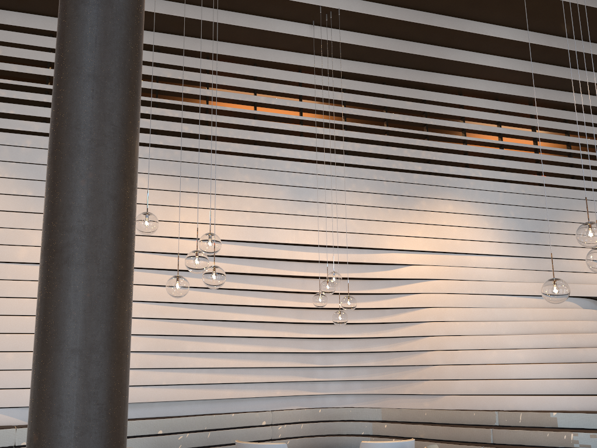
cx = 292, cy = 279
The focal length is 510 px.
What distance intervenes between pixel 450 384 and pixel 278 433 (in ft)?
7.27

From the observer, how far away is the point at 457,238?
6.74 m

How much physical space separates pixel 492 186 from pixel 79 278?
20.6 feet

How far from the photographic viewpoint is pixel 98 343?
2009mm

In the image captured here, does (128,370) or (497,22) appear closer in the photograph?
(128,370)

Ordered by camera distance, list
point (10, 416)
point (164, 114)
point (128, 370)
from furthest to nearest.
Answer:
point (164, 114) → point (10, 416) → point (128, 370)

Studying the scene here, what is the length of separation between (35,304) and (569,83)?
7.60m

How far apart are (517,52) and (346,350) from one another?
182 inches

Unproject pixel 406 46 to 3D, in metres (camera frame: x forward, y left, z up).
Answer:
(6.63, -1.47, 3.01)

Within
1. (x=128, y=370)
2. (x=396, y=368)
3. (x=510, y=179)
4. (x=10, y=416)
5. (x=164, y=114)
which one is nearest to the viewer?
(x=128, y=370)

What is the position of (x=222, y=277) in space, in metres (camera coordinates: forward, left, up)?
(3.62, 0.49, 0.02)

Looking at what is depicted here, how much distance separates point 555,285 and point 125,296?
2634mm

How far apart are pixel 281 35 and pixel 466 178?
120 inches

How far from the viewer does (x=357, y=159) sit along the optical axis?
6.54 meters

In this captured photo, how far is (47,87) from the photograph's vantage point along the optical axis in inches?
224

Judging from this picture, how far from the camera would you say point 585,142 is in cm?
771

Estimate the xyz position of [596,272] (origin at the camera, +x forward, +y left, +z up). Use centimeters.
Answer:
(314, -186, 5)

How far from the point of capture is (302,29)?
627 cm

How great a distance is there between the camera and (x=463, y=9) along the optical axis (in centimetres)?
636

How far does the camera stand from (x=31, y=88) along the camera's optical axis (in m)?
5.70

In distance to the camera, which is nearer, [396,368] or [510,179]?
[396,368]

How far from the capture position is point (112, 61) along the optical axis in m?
2.22
